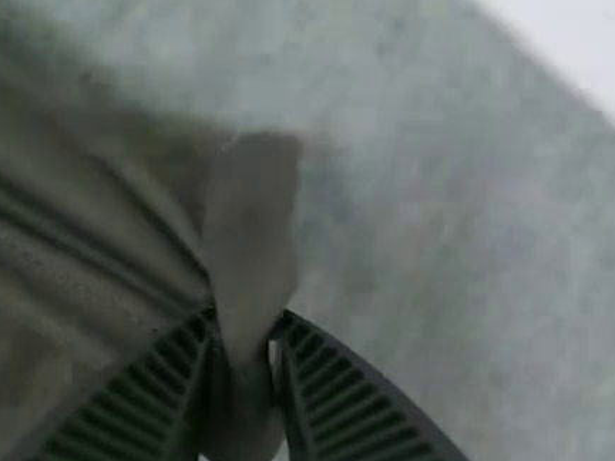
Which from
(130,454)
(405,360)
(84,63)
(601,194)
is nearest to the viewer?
(130,454)

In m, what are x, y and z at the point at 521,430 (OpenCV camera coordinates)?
(0.093, 0.087, 0.285)

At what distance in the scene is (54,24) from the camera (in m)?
0.223

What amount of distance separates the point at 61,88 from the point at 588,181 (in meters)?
0.236

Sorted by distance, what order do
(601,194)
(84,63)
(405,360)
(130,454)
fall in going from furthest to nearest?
1. (601,194)
2. (405,360)
3. (84,63)
4. (130,454)

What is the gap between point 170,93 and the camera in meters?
0.237

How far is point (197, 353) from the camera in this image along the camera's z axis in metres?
0.113

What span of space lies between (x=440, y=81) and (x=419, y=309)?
100 millimetres

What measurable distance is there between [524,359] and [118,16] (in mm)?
221

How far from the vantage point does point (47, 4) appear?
223mm

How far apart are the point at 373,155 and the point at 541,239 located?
9.2 cm

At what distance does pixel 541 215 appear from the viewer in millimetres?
298

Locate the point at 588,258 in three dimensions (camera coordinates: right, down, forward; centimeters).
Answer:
(13.1, 1.3, 30.4)

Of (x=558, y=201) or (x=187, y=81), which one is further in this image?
(x=558, y=201)

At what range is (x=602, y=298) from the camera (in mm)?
305

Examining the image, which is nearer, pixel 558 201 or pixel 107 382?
pixel 107 382

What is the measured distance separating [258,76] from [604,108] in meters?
0.163

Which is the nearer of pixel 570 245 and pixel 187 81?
pixel 187 81

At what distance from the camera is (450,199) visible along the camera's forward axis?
282mm

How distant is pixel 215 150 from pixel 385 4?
0.102m

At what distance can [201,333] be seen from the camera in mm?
121

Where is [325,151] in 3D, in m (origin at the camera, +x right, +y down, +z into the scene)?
(0.007, -0.032, 0.259)

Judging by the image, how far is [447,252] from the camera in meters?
0.278
